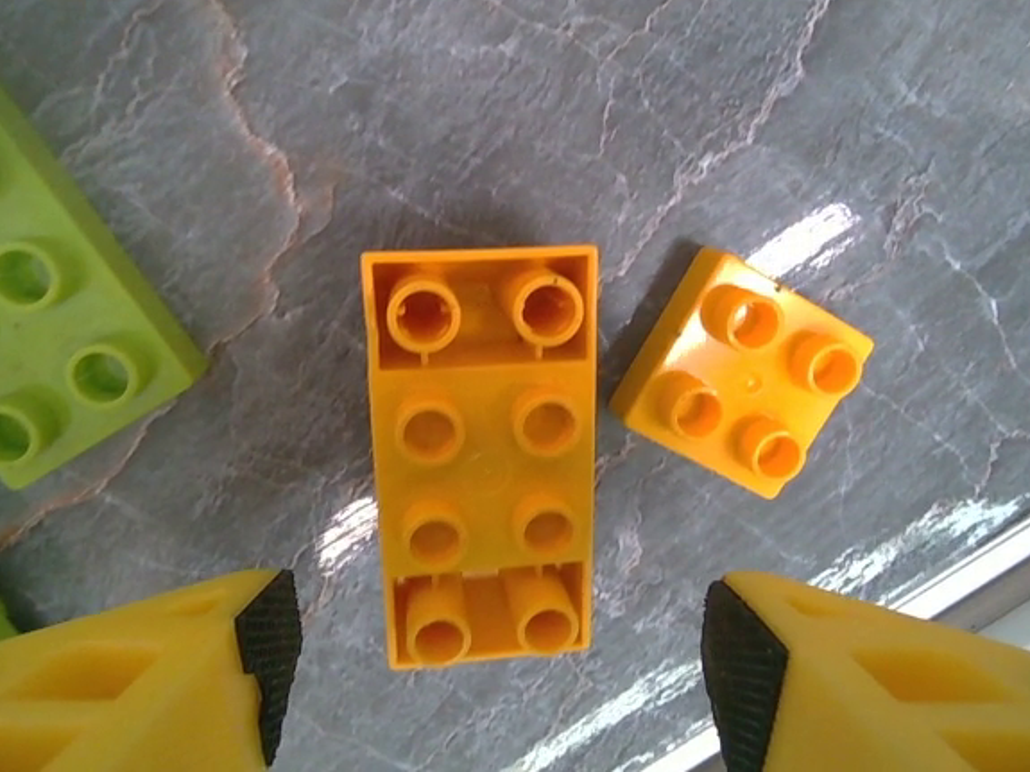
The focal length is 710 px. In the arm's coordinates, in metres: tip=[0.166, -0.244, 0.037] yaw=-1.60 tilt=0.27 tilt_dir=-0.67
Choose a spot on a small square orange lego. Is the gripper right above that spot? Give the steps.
Small square orange lego: pixel (744, 371)
Spot straight below the gripper: (490, 565)
Offset right in the picture ≈ 0.043 m
Offset up in the picture ≈ 0.025 m
Picture right, in the arm's axes = (cos(yaw), sin(yaw)) = (cos(-1.60), sin(-1.60)) = (-0.029, -1.000)
Picture up, in the arm's axes = (-sin(yaw), cos(yaw)) = (1.000, -0.029)
Move = offset right * picture right + offset up * picture up = 0.043 * (-0.029, -1.000) + 0.025 * (1.000, -0.029) = (0.024, -0.044) m
Target = tip + move = (0.166, -0.244) + (0.024, -0.044) = (0.190, -0.288) m
Distance to move = sqrt(0.024^2 + (-0.044)^2) = 0.050 m
Lined up (within 0.02 m)? 0.050 >= 0.02, so no
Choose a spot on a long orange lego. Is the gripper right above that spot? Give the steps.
Long orange lego: pixel (480, 450)
Spot straight below the gripper: (490, 565)
Offset right in the picture ≈ -0.001 m
Offset up in the picture ≈ 0.019 m
Picture right, in the arm's axes = (cos(yaw), sin(yaw)) = (cos(-1.60), sin(-1.60)) = (-0.029, -1.000)
Picture up, in the arm's axes = (-sin(yaw), cos(yaw)) = (1.000, -0.029)
Move = offset right * picture right + offset up * picture up = -0.001 * (-0.029, -1.000) + 0.019 * (1.000, -0.029) = (0.019, 0.000) m
Target = tip + move = (0.166, -0.244) + (0.019, 0.000) = (0.185, -0.244) m
Distance to move = sqrt(0.019^2 + 0.000^2) = 0.019 m
Lined up (within 0.02 m)? 0.019 < 0.02, so yes
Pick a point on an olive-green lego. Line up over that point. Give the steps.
Olive-green lego: pixel (25, 316)
Spot straight below the gripper: (490, 565)
Offset right in the picture ≈ -0.061 m
Offset up in the picture ≈ 0.038 m
Picture right, in the arm's axes = (cos(yaw), sin(yaw)) = (cos(-1.60), sin(-1.60)) = (-0.029, -1.000)
Picture up, in the arm's axes = (-sin(yaw), cos(yaw)) = (1.000, -0.029)
Move = offset right * picture right + offset up * picture up = -0.061 * (-0.029, -1.000) + 0.038 * (1.000, -0.029) = (0.040, 0.060) m
Target = tip + move = (0.166, -0.244) + (0.040, 0.060) = (0.206, -0.184) m
Distance to move = sqrt(0.040^2 + 0.060^2) = 0.072 m
Already lined up (within 0.02 m)? 0.072 >= 0.02, so no
